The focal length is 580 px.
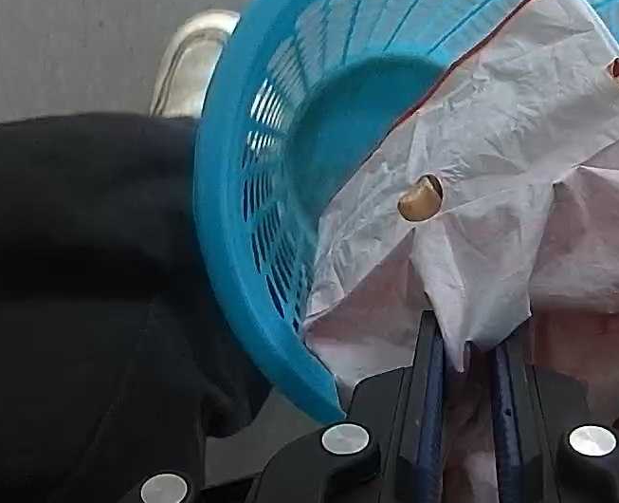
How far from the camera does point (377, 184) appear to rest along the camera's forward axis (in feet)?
0.48

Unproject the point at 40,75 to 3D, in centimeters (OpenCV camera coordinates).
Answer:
(-24.0, -13.9, 45.0)

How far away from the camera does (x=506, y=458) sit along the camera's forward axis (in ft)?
0.27

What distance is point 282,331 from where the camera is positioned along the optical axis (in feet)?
0.82

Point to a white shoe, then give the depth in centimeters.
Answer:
(183, 61), 41.5 centimeters

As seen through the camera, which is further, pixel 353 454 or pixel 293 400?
pixel 293 400

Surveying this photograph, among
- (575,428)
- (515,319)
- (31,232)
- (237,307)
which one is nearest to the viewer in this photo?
(575,428)

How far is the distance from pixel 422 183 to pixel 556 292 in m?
0.04

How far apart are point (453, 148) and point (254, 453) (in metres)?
0.45

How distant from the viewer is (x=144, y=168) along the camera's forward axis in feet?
0.74

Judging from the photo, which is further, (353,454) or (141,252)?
(141,252)

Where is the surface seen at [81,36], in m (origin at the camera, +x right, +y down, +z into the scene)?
(-0.202, -0.170, 0.447)

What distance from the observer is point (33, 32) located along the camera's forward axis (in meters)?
0.44

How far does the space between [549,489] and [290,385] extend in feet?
0.59

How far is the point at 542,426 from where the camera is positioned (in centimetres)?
8.3

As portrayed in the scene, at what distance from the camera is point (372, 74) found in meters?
0.46

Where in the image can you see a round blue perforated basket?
(267, 92)

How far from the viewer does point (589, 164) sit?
11.8 cm

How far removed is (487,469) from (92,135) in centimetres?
17.1
